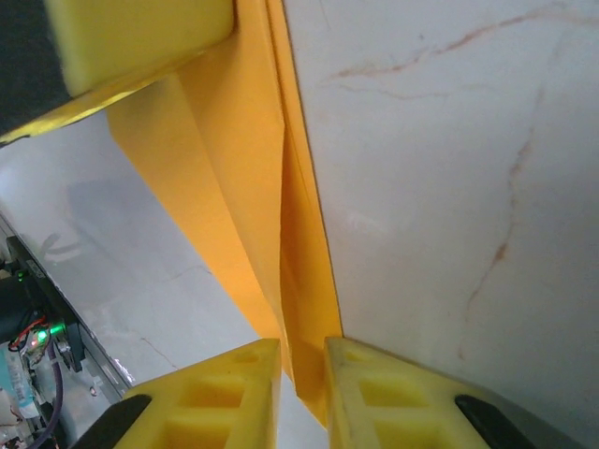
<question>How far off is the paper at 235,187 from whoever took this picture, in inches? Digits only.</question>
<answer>4.1</answer>
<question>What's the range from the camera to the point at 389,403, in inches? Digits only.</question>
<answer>2.9</answer>
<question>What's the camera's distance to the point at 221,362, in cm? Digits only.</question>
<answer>7.7</answer>
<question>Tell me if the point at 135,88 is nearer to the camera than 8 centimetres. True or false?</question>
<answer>false</answer>
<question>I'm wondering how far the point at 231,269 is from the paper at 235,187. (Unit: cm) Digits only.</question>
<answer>3.0</answer>
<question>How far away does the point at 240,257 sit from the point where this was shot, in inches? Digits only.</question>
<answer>4.5</answer>
